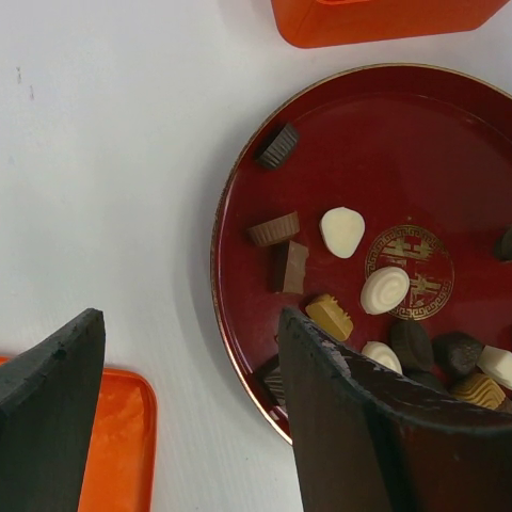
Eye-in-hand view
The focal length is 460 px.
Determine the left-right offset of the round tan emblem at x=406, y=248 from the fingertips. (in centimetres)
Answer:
15.8 cm to the right
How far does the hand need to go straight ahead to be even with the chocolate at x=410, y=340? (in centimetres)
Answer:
Approximately 7.4 cm
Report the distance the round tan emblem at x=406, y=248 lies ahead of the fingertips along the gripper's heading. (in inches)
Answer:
Approximately 5.4 in
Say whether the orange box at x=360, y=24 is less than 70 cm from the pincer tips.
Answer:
Yes
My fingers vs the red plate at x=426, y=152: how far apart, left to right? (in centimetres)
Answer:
18.0 cm to the right
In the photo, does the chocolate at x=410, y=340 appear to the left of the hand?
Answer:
No
